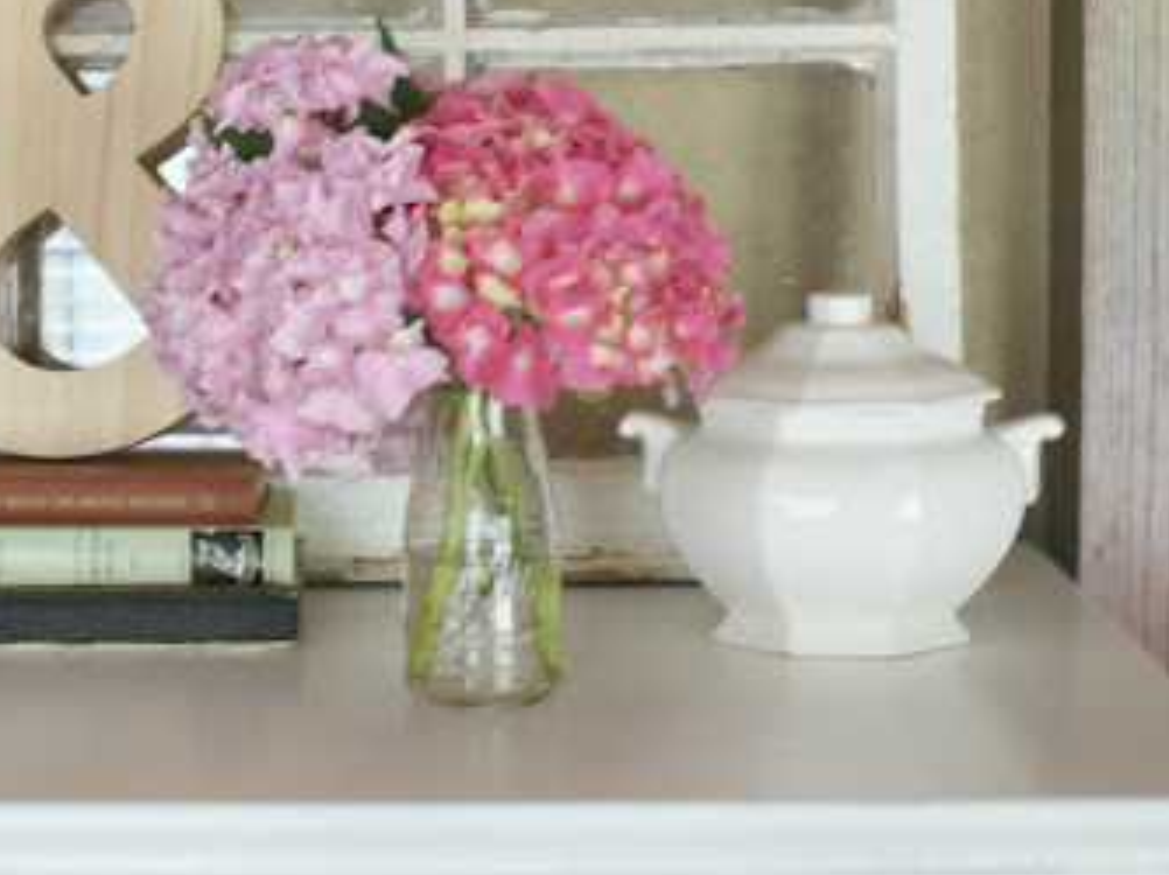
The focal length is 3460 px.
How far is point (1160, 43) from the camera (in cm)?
173.0
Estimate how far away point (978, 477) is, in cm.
158.8
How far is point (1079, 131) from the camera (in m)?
1.739
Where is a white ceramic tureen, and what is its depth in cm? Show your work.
Pixel: (845, 488)
Edge pixels: (663, 498), (1037, 477)
Span in pixels = √((1037 − 663)² + (498 − 477)²) = 375 px
True span ≈ 17.3 cm
Depth = focal length × true span ÷ span in pixels = 3460 × 17.3 ÷ 375 = 159.6 cm
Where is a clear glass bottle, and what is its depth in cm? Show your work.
Pixel: (481, 554)
Edge pixels: (477, 390), (484, 701)
Span in pixels = √((484 − 477)² + (701 − 390)²) = 311 px
True span ≈ 14.1 cm
Depth = focal length × true span ÷ span in pixels = 3460 × 14.1 ÷ 311 = 156.9 cm
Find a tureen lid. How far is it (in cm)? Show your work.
Pixel: (845, 362)
Edge pixels: (743, 358), (995, 390)
Span in pixels = √((995 − 743)² + (390 − 358)²) = 254 px
True span ≈ 11.9 cm
Depth = focal length × true span ÷ span in pixels = 3460 × 11.9 ÷ 254 = 162.1 cm
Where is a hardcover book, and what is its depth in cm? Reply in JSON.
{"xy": [61, 617], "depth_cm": 160.5}
